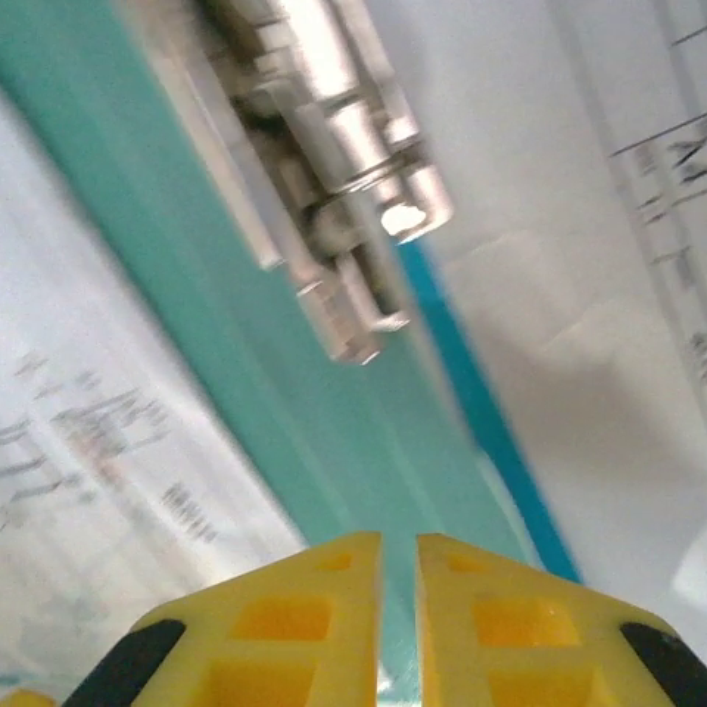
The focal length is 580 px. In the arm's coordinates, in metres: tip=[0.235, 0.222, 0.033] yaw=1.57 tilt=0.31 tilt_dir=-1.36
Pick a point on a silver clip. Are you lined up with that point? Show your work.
Silver clip: pixel (342, 223)
Spot straight below the gripper: (435, 468)
Gap right in the picture ≈ -0.017 m
Gap up in the picture ≈ 0.047 m
Picture right, in the arm's axes = (cos(yaw), sin(yaw)) = (cos(1.57), sin(1.57)) = (0.001, 1.000)
Picture up, in the arm's axes = (-sin(yaw), cos(yaw)) = (-1.000, 0.001)
Move = gap right × picture right + gap up × picture up = -0.017 × (0.001, 1.000) + 0.047 × (-1.000, 0.001) = (-0.047, -0.017) m
Goal = tip + move = (0.235, 0.222) + (-0.047, -0.017) = (0.188, 0.205) m
Length of the move = √((-0.047)² + (-0.017)²) = 0.050 m
Lined up (within 0.02 m)? 0.050 ≥ 0.02, so no
